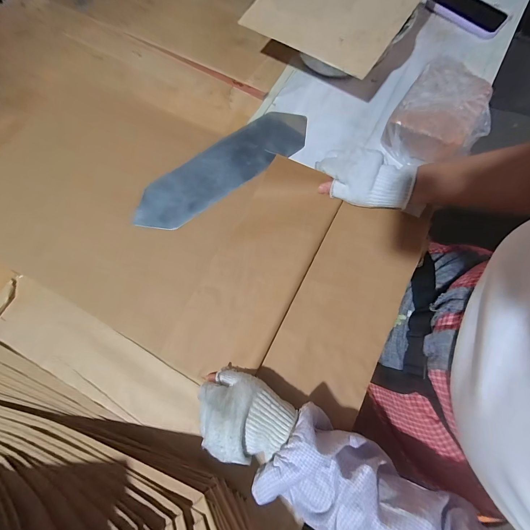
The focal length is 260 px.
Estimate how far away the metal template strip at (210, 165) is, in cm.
43.9
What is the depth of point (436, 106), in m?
0.389
